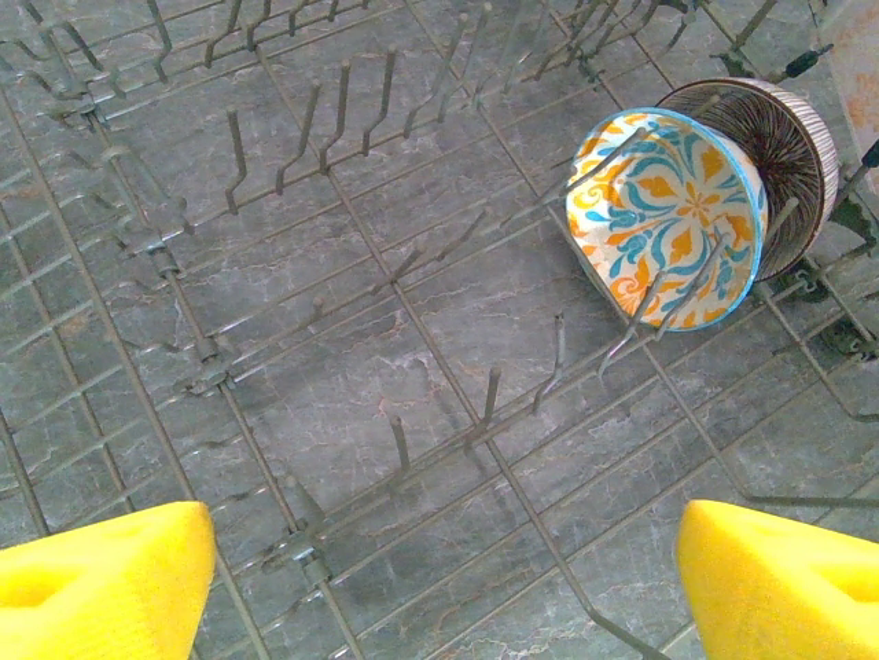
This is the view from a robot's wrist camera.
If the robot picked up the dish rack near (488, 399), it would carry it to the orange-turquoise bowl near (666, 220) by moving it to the right in the frame.
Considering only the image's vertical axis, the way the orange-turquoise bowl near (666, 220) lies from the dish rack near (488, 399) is up.
